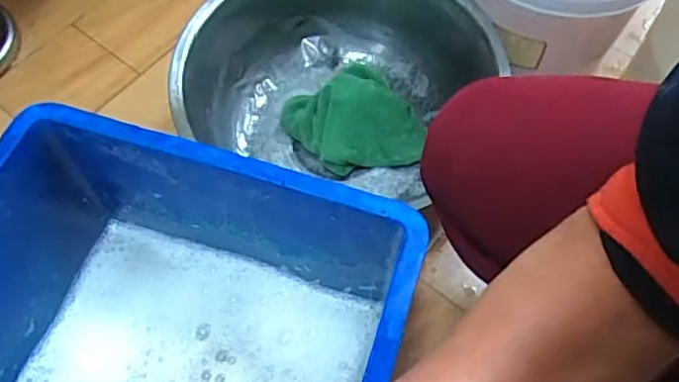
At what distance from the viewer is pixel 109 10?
0.93 m

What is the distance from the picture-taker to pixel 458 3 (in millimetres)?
762

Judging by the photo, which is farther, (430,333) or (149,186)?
(430,333)

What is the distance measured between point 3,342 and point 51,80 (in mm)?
425

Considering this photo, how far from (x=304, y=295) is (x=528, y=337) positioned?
0.42m

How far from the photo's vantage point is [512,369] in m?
0.26

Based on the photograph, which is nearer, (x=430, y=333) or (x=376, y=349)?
(x=376, y=349)

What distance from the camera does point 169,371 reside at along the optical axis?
63.4cm

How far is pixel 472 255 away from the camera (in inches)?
19.86

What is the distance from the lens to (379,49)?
0.85m

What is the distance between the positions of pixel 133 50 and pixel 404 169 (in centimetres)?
42.7

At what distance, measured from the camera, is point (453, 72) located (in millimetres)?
795

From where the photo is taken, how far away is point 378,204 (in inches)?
19.76

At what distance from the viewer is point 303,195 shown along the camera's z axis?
515 millimetres

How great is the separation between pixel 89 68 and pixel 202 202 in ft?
1.35

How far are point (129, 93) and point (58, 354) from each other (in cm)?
37.0

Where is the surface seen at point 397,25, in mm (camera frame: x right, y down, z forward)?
(77, -220, 837)

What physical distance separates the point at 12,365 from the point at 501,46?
614mm

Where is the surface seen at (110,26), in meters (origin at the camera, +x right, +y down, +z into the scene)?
(-0.336, -0.242, 0.925)

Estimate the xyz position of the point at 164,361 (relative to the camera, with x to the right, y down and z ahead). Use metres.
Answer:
(-0.177, 0.173, 0.637)

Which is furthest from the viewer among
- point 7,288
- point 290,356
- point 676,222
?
point 290,356

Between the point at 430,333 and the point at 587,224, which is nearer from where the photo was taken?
the point at 587,224

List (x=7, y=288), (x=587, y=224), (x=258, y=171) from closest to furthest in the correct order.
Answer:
(x=587, y=224) < (x=258, y=171) < (x=7, y=288)
